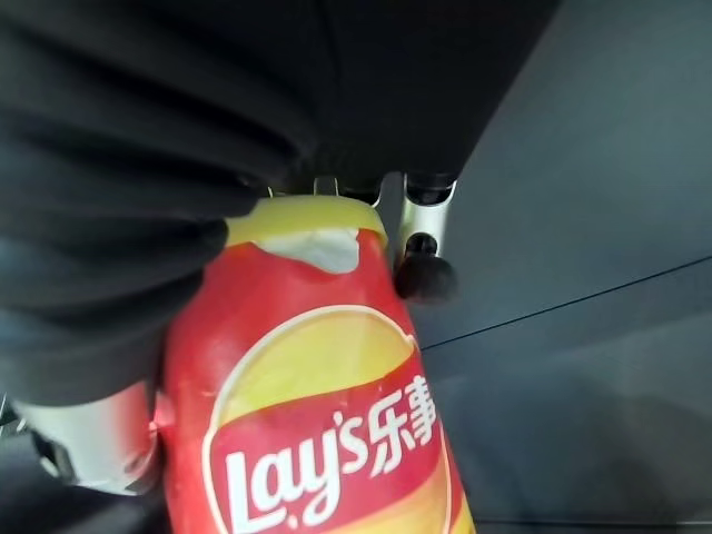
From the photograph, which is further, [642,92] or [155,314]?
[642,92]

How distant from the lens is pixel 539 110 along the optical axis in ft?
0.842

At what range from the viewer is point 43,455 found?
0.246 ft

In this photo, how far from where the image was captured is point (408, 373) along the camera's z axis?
3.46 inches

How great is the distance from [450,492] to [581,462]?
33.4cm

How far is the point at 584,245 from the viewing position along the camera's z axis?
0.881ft

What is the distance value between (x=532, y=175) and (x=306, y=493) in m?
0.286

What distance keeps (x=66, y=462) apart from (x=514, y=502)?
42.4 centimetres

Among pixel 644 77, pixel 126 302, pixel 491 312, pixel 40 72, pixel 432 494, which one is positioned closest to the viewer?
pixel 40 72

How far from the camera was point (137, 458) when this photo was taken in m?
0.080

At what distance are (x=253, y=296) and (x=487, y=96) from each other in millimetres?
61

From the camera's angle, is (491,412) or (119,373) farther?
(491,412)

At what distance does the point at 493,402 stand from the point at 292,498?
0.348 metres

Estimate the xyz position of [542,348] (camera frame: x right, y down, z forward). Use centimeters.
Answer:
(18.2, 5.7, 31.5)

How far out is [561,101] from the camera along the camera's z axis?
24.7 centimetres

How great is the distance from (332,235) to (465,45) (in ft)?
0.163

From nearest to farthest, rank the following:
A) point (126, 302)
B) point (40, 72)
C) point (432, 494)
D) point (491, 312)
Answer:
point (40, 72)
point (126, 302)
point (432, 494)
point (491, 312)

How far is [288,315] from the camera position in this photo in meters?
0.081

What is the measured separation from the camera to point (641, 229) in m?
0.244

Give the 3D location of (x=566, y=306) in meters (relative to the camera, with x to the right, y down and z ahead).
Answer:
(0.188, 0.018, 0.290)

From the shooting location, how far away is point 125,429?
0.242 ft

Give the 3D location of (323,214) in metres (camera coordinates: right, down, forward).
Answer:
(-0.004, -0.019, 0.093)

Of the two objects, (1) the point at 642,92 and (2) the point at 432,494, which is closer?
(2) the point at 432,494
